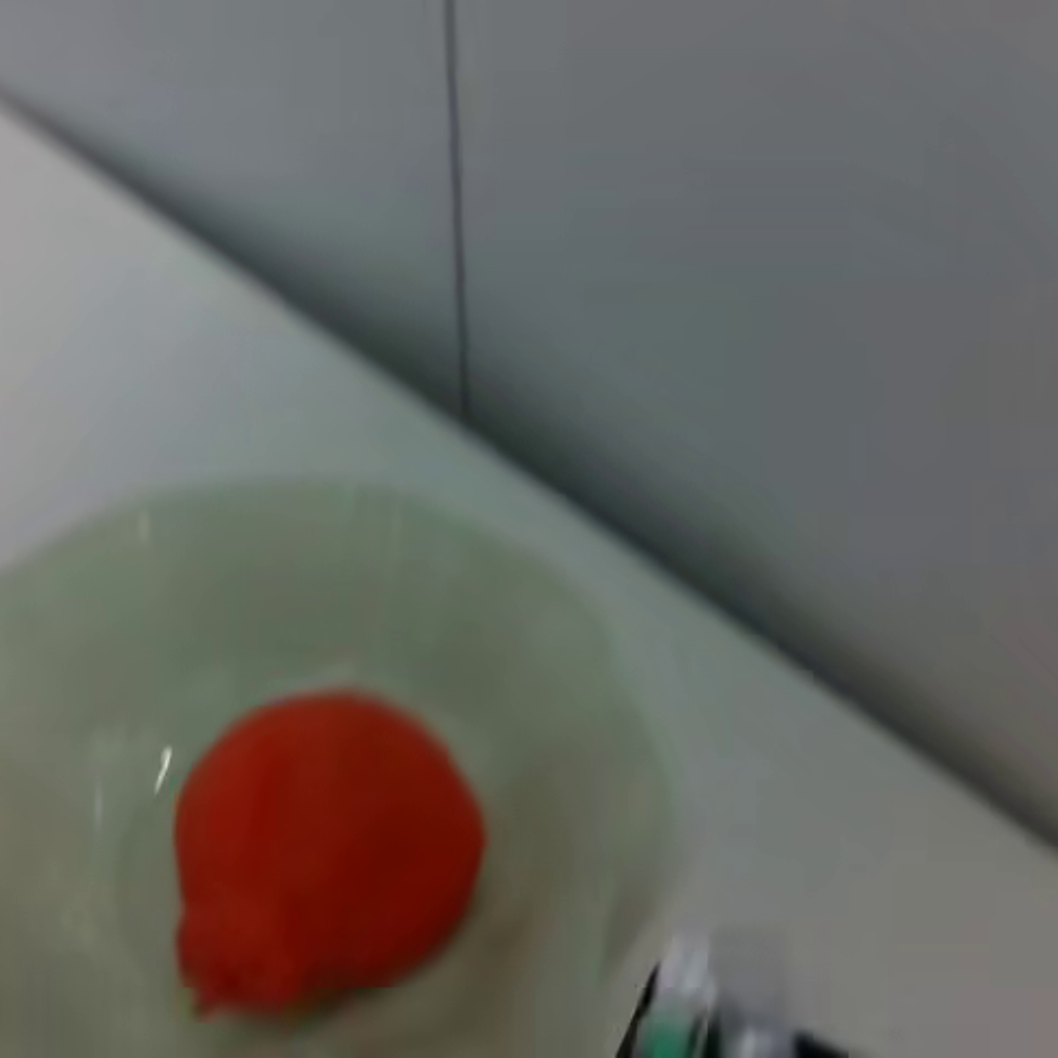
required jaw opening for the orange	8.1 cm
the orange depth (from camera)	34.1 cm
